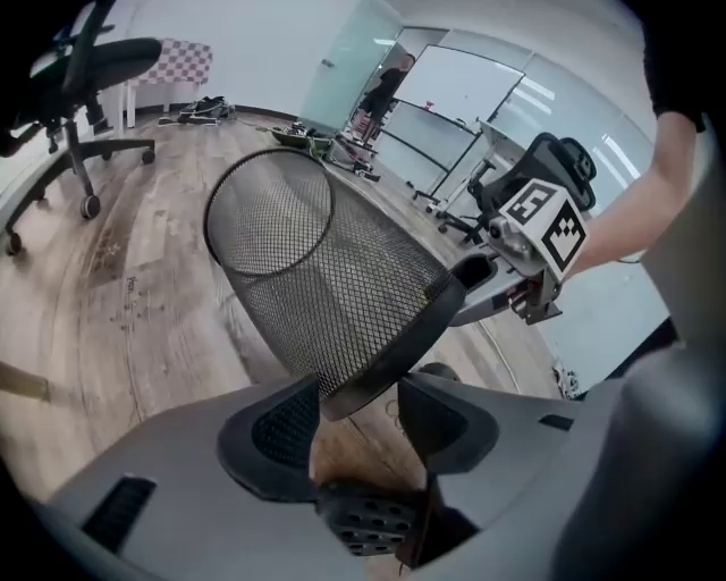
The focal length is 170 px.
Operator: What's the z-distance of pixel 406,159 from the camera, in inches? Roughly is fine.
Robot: 70 inches
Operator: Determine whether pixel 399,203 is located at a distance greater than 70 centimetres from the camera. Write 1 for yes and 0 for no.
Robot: 1
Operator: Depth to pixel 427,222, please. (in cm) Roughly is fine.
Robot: 113 centimetres
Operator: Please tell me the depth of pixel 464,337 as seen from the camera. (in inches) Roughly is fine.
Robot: 21 inches
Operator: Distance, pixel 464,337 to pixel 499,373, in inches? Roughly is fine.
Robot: 9 inches
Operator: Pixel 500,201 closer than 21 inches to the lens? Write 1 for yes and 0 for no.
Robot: 0
